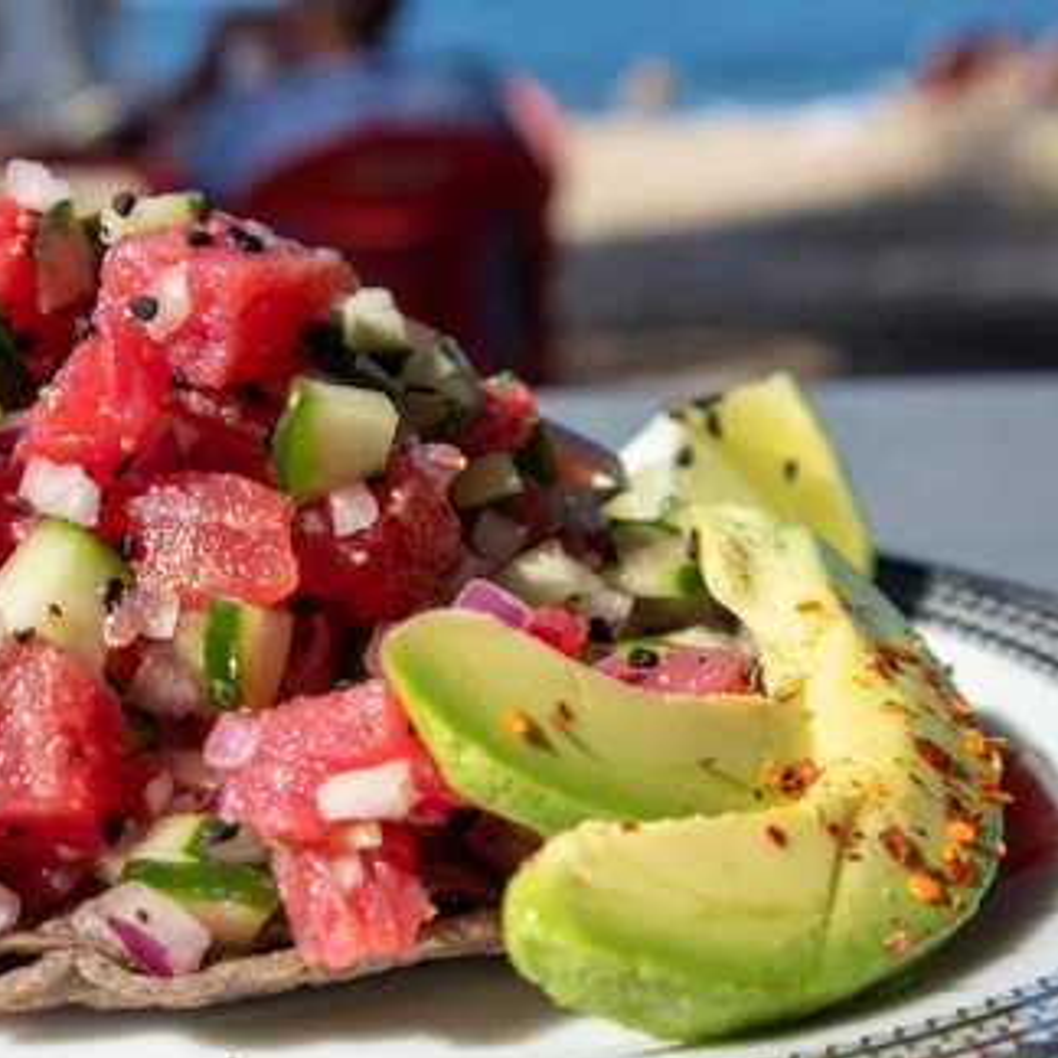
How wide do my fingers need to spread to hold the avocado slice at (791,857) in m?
0.052 m.
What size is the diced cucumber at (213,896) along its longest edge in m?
0.018 m.
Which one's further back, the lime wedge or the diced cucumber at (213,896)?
The lime wedge.
